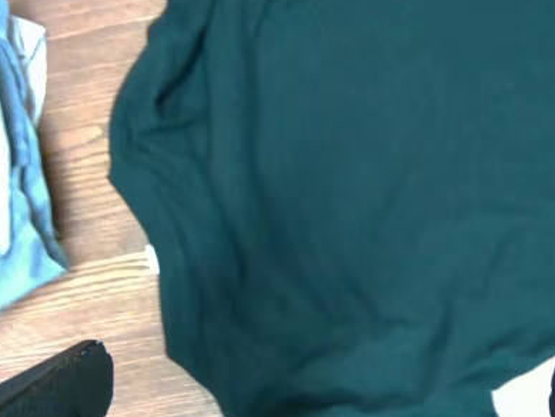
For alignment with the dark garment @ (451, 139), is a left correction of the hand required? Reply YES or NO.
NO
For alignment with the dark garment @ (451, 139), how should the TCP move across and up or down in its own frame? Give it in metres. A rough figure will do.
0.11 metres to the right and 0.06 metres down.
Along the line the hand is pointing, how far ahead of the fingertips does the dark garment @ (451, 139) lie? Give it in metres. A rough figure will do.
Approx. 0.35 metres.
